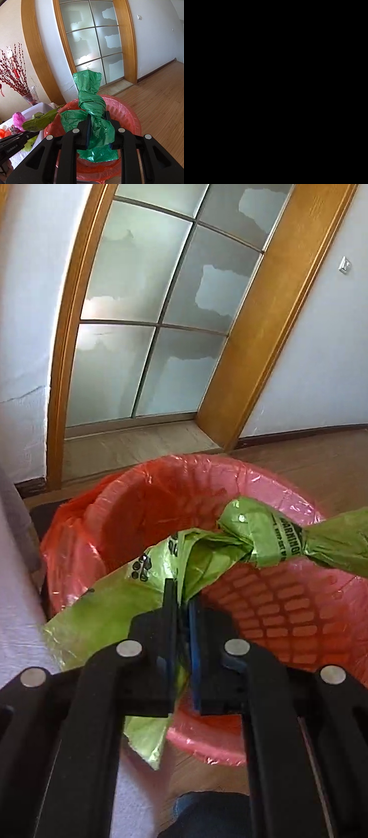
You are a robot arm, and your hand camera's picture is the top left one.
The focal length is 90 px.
### Does the camera see the basket near (127, 113) at a greater distance than the point at (130, 75)? (yes/no)
No.

### The twisted dark-green bag near (93, 104) — depth (cm)? Number only.
11.1

### how far away is the twisted dark-green bag near (93, 104) from the basket near (127, 113)
(in cm) Number only.
16.8

